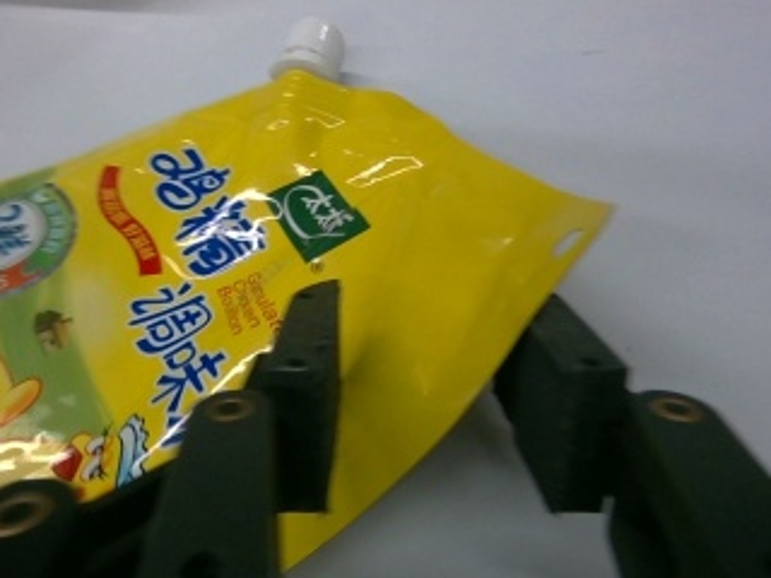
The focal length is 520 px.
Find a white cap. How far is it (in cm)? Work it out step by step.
Location: (314, 54)
Edges: (287, 46), (342, 50)
Apparent size = sqrt((342 - 287)^2 + (50 - 46)^2) = 55 px
Physical size: about 1.8 cm
Depth = focal length * physical size / apparent size = 520 * 1.8 / 55 = 17.0 cm
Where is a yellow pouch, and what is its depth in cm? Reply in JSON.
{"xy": [80, 295], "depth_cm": 13.0}
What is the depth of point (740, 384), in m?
0.113
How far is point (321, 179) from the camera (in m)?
0.137
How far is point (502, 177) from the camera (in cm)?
11.8
